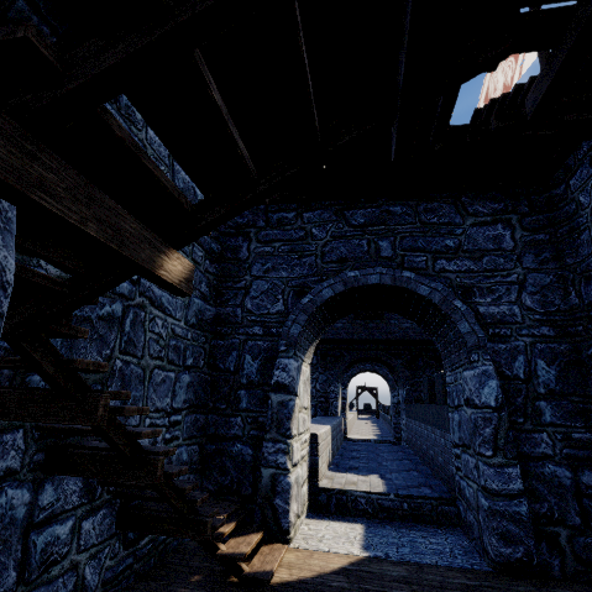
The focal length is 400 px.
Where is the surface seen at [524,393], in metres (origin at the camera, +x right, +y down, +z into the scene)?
(3.45, 1.45, 6.30)

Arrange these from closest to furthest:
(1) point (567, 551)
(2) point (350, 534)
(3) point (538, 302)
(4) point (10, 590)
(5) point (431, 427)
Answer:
1. (4) point (10, 590)
2. (1) point (567, 551)
3. (3) point (538, 302)
4. (2) point (350, 534)
5. (5) point (431, 427)

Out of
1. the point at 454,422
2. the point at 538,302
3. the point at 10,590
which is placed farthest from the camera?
the point at 454,422

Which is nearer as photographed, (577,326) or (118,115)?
(118,115)

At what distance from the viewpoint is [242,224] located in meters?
7.80

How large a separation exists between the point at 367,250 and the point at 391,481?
551cm

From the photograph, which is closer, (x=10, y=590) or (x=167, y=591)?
(x=10, y=590)

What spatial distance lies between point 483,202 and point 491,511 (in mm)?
4869

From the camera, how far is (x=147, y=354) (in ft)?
16.8

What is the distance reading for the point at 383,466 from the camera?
37.8 feet

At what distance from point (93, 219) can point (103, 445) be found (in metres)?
2.96

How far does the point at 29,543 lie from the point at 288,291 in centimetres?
500

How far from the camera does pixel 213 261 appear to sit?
7.35 m

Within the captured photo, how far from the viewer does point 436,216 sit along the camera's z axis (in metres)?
7.19

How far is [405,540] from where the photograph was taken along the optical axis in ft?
22.5

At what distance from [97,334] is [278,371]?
3285 millimetres

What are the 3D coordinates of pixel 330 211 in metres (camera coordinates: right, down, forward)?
(0.64, -1.64, 7.55)

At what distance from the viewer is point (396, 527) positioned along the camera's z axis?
297 inches

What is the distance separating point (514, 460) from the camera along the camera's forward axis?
589 centimetres

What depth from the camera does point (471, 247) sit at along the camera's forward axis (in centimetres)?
696

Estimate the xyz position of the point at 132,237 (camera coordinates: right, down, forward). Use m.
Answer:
(-0.73, -0.26, 1.71)

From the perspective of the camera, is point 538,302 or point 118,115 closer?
point 118,115

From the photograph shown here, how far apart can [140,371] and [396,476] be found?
747 cm
